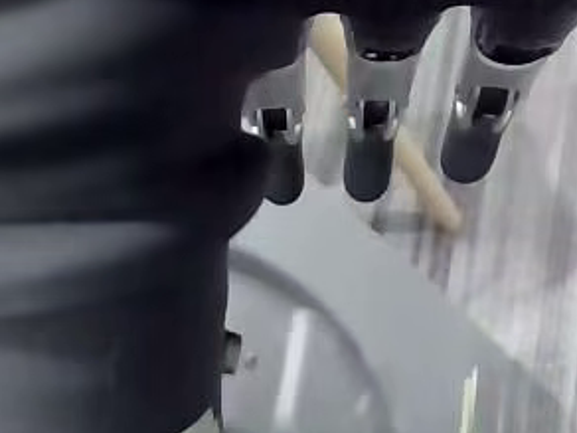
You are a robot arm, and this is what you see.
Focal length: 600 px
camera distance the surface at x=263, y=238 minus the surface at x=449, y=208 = -39.9cm
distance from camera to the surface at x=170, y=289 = 4.9cm
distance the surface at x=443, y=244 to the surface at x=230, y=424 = 48.7cm
